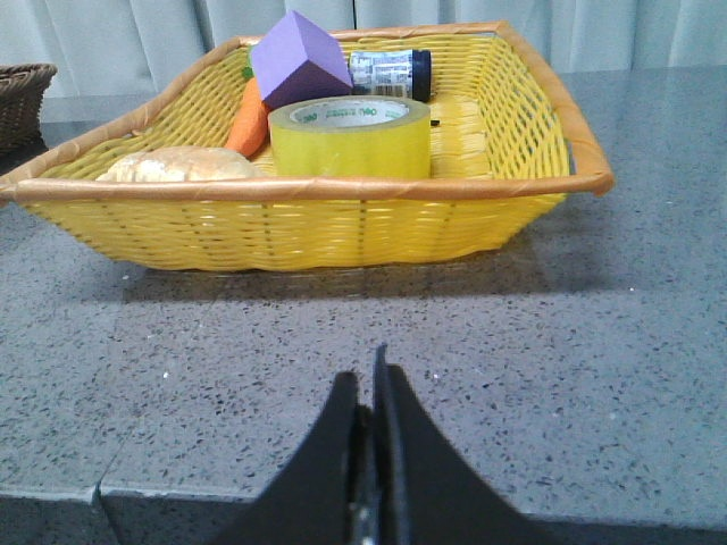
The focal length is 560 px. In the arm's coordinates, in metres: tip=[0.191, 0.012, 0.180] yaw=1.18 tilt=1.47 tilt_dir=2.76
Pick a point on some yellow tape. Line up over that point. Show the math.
Yellow tape: pixel (350, 136)
Where the gripper would land: below the image
Error right in the image: about -0.011 m
Error up in the image: about 0.244 m
Image right, in the arm's axes = (cos(yaw), sin(yaw)) = (cos(1.18), sin(1.18)) = (0.381, 0.925)
Image up, in the arm's axes = (-sin(yaw), cos(yaw)) = (-0.925, 0.381)
Move = error right * image right + error up * image up = -0.011 * (0.381, 0.925) + 0.244 * (-0.925, 0.381) = (-0.230, 0.083) m
Goal = tip + move = (0.191, 0.012) + (-0.230, 0.083) = (-0.039, 0.095) m
Distance to move = sqrt((-0.230)^2 + 0.083^2) = 0.245 m
Lined up before moving (within 0.02 m)? 0.245 >= 0.02, so no
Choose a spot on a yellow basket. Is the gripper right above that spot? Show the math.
Yellow basket: pixel (297, 233)
Where the gripper would land: below the image
Error right in the image: about -0.039 m
Error up in the image: about 0.168 m
Image right, in the arm's axes = (cos(yaw), sin(yaw)) = (cos(1.18), sin(1.18)) = (0.381, 0.925)
Image up, in the arm's axes = (-sin(yaw), cos(yaw)) = (-0.925, 0.381)
Move = error right * image right + error up * image up = -0.039 * (0.381, 0.925) + 0.168 * (-0.925, 0.381) = (-0.170, 0.028) m
Goal = tip + move = (0.191, 0.012) + (-0.170, 0.028) = (0.021, 0.040) m
Distance to move = sqrt((-0.170)^2 + 0.028^2) = 0.172 m
Lined up (within 0.02 m)? 0.172 >= 0.02, so no
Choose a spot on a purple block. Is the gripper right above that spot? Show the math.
Purple block: pixel (301, 59)
Where the gripper would land: below the image
Error right in the image: about -0.051 m
Error up in the image: about 0.394 m
Image right, in the arm's axes = (cos(yaw), sin(yaw)) = (cos(1.18), sin(1.18)) = (0.381, 0.925)
Image up, in the arm's axes = (-sin(yaw), cos(yaw)) = (-0.925, 0.381)
Move = error right * image right + error up * image up = -0.051 * (0.381, 0.925) + 0.394 * (-0.925, 0.381) = (-0.384, 0.103) m
Goal = tip + move = (0.191, 0.012) + (-0.384, 0.103) = (-0.193, 0.115) m
Distance to move = sqrt((-0.384)^2 + 0.103^2) = 0.398 m
Lined up (within 0.02 m)? 0.398 >= 0.02, so no
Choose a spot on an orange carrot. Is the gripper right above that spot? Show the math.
Orange carrot: pixel (248, 119)
Where the gripper would land: below the image
Error right in the image: about -0.101 m
Error up in the image: about 0.382 m
Image right, in the arm's axes = (cos(yaw), sin(yaw)) = (cos(1.18), sin(1.18)) = (0.381, 0.925)
Image up, in the arm's axes = (-sin(yaw), cos(yaw)) = (-0.925, 0.381)
Move = error right * image right + error up * image up = -0.101 * (0.381, 0.925) + 0.382 * (-0.925, 0.381) = (-0.392, 0.052) m
Goal = tip + move = (0.191, 0.012) + (-0.392, 0.052) = (-0.201, 0.064) m
Distance to move = sqrt((-0.392)^2 + 0.052^2) = 0.395 m
Lined up (within 0.02 m)? 0.395 >= 0.02, so no
